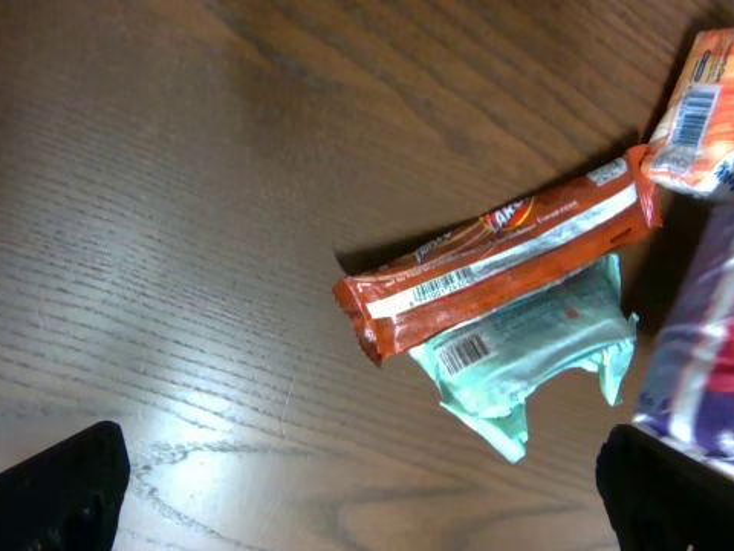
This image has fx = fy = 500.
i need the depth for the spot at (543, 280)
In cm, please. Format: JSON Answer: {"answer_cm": 24.4}
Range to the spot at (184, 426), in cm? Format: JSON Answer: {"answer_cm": 25.7}
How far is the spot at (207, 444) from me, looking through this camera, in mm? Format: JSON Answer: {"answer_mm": 264}
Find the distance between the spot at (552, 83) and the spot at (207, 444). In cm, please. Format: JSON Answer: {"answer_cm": 25.6}
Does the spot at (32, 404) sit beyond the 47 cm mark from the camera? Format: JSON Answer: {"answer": false}
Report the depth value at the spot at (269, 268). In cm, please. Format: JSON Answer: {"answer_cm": 24.1}
